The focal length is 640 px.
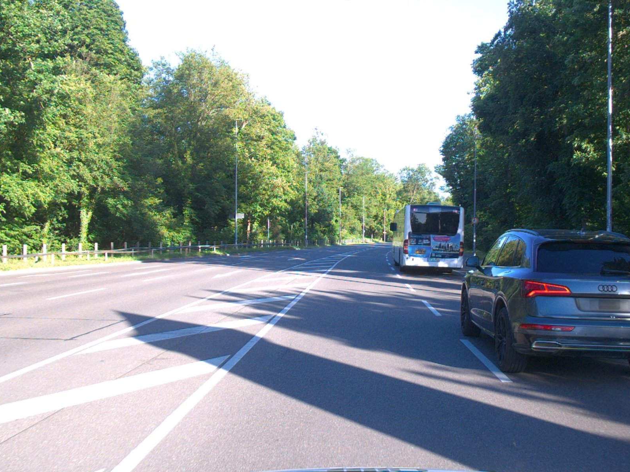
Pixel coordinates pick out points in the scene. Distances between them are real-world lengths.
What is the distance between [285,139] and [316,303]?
57.3 m

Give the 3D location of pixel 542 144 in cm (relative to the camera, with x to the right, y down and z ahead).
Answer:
(1228, -471, 3377)

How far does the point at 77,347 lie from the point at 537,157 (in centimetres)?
2900

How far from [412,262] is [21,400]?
68.8ft

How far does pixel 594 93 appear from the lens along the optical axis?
26.9m

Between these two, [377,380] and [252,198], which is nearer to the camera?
[377,380]

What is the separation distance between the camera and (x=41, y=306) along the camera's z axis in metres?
13.5

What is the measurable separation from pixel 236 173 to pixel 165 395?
56.3 metres

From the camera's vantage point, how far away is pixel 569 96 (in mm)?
28586

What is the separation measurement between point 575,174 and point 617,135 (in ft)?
8.10

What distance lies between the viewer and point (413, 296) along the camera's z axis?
1732 cm

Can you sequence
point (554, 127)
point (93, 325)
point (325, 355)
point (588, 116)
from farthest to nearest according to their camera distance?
point (554, 127)
point (588, 116)
point (93, 325)
point (325, 355)

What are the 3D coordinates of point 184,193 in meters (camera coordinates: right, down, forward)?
(-13.40, -4.18, 65.87)

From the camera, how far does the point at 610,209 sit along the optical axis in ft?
94.2

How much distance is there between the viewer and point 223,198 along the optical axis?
63177 millimetres

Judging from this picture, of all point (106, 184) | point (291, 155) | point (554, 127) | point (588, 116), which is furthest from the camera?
point (291, 155)

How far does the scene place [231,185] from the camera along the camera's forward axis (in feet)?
207

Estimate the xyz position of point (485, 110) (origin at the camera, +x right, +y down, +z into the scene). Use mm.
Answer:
(10252, -7218, 37850)

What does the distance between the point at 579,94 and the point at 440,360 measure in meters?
23.9

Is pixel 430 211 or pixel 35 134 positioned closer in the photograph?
pixel 430 211

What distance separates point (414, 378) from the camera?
707cm

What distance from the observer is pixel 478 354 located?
341 inches

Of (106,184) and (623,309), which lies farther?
(106,184)
